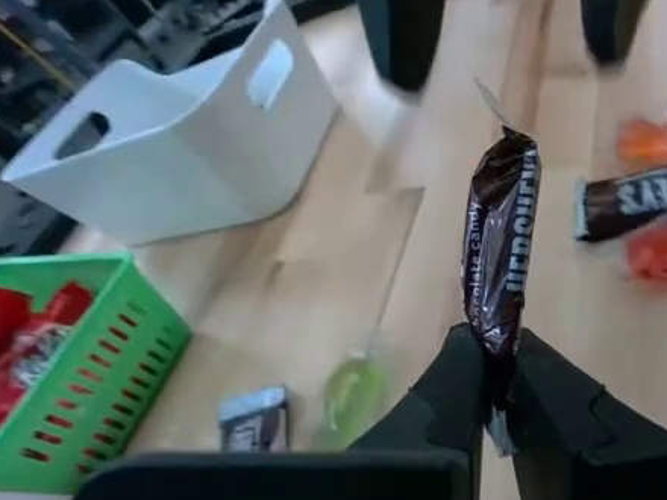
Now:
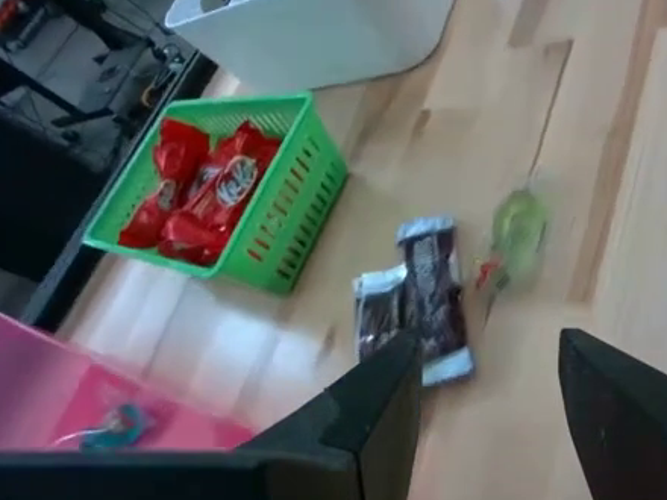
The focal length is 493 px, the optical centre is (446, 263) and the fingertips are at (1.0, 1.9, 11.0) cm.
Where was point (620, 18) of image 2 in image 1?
[469, 166]
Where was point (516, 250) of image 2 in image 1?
[348, 431]
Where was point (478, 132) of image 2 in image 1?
[329, 285]
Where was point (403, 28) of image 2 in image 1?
[254, 178]
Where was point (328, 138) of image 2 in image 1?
[159, 299]
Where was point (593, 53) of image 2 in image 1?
[442, 201]
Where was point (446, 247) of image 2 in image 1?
[269, 432]
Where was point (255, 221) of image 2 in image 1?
[37, 411]
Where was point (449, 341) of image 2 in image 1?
out of view
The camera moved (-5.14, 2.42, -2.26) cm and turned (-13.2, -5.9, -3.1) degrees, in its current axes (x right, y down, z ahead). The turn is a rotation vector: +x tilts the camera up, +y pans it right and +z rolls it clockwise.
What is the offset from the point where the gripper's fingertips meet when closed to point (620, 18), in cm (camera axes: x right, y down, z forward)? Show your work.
Match in image 1: (469, 166)
Lens distortion: small
Corrected for the turn = (469, 166) rotated by (13.2, 5.9, 3.1) degrees = (533, 41)
Parallax in x = 533 − 620 = -87 px
Pixels from centre = 533 − 446 = 87 px
Depth = (focal length × move right − pixels from centre × move ahead) / parallax = (493 × (-5.14) − 87 × (-2.26)) / (-87) = (-2534.02 − (-196.62)) / (-87) = -2337.4 / (-87) = 26.9 cm
Right of the camera ≈ 9.6 cm
Down from the camera ≈ -13.4 cm
Offset = (right, down, depth) − fingertips = (9.6, -13.4, 26.9) − (1.0, 1.9, 11.0) = (8.6, -15.3, 15.9) cm
If I closed now, would that point be between the fingertips? no
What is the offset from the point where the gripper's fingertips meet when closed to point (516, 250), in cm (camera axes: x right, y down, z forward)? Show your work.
Match in image 1: (348, 431)
Lens distortion: small
Corrected for the turn = (348, 431) rotated by (13.2, 5.9, 3.1) degrees = (398, 306)
Parallax in x = 398 − 516 = -118 px
Pixels from centre = 398 − 446 = -48 px
Depth = (focal length × move right − pixels from centre × move ahead) / parallax = (493 × (-5.14) − (-48) × (-2.26)) / (-118) = (-2534.02 − 108.48) / (-118) = -2642.5 / (-118) = 22.4 cm
Right of the camera = (x − centre x) × depth / focal length = (516 − 446) × 22.4 / 493 = 3.2 cm
Down from the camera = (y − centre y) × depth / focal length = (250 − 263) × 22.4 / 493 = -0.6 cm
Offset = (right, down, depth) − fingertips = (3.2, -0.6, 22.4) − (1.0, 1.9, 11.0) = (2.2, -2.5, 11.4) cm
If I closed now, would that point be between the fingertips? no
